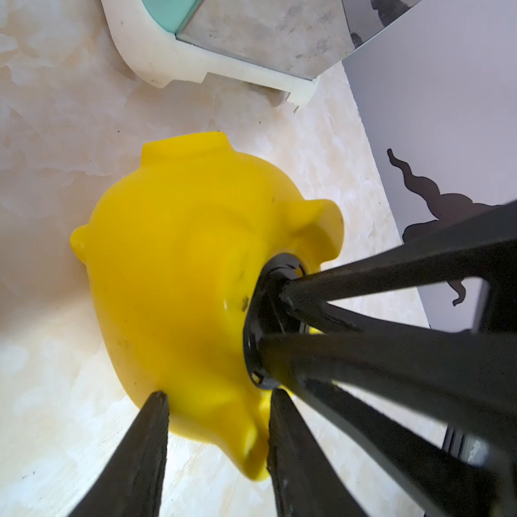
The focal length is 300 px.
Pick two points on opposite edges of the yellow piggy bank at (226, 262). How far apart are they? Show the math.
Real size ~ 9.7 cm
Opposite edges: (137, 405), (283, 173)
Size in the image = sqrt((283 - 137)**2 + (405 - 173)**2) = 274 px
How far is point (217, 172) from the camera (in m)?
0.10
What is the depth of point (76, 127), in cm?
16.5
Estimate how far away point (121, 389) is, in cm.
16.1
